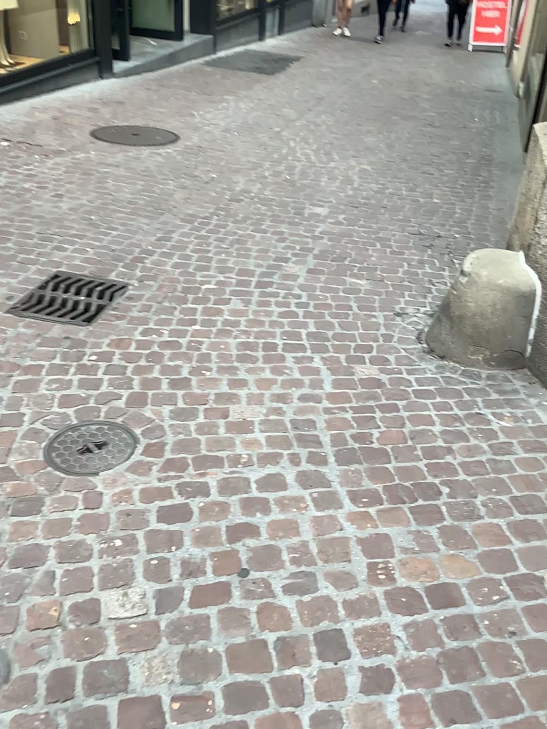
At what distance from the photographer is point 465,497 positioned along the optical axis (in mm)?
2335

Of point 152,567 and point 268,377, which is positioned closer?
point 152,567

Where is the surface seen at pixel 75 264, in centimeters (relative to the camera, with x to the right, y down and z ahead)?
(-100, -51, 392)

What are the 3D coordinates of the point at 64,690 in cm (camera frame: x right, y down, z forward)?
(-46, 71, 171)

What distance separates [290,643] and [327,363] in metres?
1.42

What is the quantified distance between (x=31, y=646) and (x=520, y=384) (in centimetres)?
195

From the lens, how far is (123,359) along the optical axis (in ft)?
10.1

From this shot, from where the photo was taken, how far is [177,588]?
1.99 meters

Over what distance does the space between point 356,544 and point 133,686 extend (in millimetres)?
716

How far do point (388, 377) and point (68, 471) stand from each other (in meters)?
1.25

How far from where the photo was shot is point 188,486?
2364 mm

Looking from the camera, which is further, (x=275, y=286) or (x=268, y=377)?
(x=275, y=286)

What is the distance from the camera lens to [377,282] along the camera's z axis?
3.86 metres

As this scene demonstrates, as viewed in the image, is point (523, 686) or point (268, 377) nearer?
point (523, 686)

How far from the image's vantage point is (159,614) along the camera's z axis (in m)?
1.91

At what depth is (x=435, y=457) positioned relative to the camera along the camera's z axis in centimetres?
252

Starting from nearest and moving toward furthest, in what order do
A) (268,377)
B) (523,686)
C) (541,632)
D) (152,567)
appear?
1. (523,686)
2. (541,632)
3. (152,567)
4. (268,377)

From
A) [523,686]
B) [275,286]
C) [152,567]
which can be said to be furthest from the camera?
[275,286]

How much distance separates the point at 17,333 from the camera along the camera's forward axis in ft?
10.6

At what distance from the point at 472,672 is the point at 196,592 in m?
0.69

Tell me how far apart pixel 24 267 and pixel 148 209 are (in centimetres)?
106

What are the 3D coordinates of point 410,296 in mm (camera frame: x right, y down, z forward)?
(661, -324, 3715)

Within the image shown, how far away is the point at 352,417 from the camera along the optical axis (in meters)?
2.72
